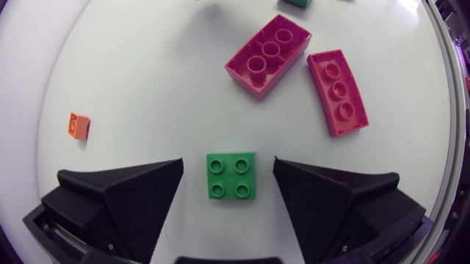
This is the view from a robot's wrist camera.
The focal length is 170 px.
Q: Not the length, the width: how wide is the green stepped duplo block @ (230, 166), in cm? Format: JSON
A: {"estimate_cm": 3.0}
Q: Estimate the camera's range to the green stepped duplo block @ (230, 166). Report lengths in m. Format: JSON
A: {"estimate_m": 0.102}
